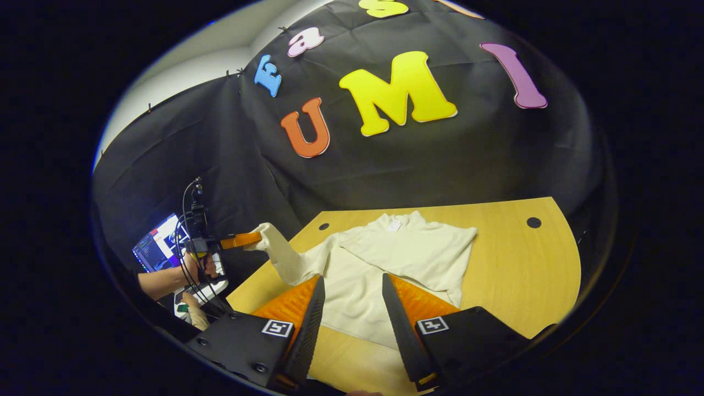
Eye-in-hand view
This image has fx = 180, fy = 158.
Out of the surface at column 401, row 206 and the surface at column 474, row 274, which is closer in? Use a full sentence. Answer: Measured from the camera, the closer of the surface at column 401, row 206 and the surface at column 474, row 274 is the surface at column 474, row 274.
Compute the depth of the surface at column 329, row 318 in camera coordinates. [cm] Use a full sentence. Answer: The distance between the camera and the surface at column 329, row 318 comes out to 33.2 cm.
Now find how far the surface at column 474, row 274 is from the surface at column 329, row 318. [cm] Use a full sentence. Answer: A straight line from the surface at column 329, row 318 to the surface at column 474, row 274 would be 36.2 cm long.
